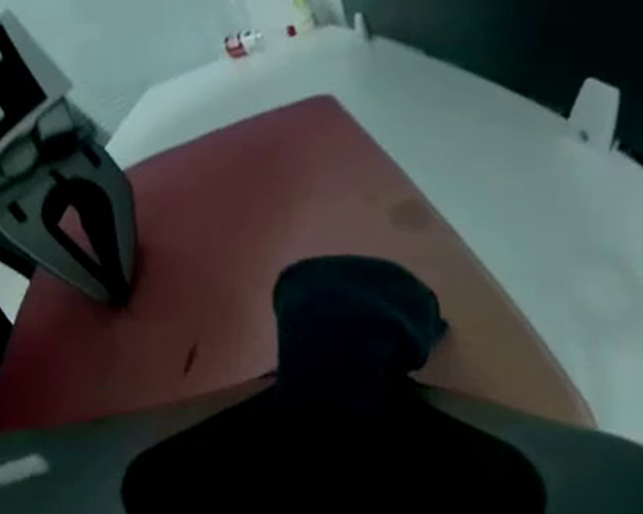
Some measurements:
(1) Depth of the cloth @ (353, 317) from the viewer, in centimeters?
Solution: 9.8 cm from the camera.
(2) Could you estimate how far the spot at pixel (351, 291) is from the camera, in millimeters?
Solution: I'd estimate 102 mm.
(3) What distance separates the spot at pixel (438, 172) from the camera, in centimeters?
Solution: Somewhere near 21.3 cm.
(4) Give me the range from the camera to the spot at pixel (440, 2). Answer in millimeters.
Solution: It's 287 mm away.
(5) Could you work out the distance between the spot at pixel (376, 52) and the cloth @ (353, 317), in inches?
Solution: Around 20.5 in, point to point.
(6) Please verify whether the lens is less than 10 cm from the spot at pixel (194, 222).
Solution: no
